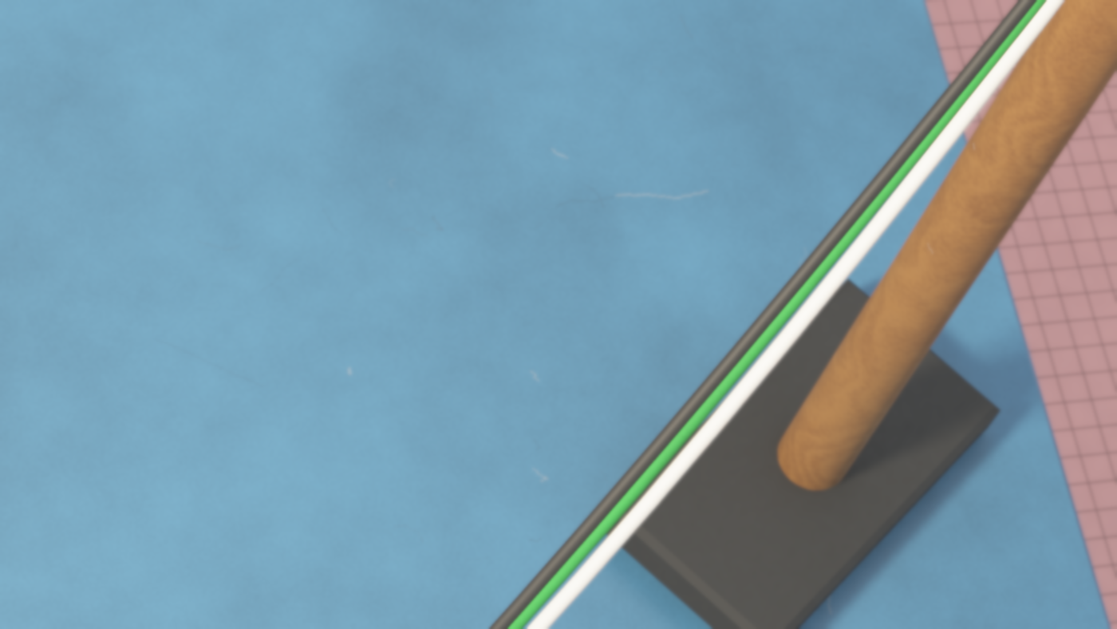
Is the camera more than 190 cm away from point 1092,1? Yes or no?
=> no
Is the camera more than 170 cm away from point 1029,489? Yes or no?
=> no
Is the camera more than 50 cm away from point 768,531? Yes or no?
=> yes
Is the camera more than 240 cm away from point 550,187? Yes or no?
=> no
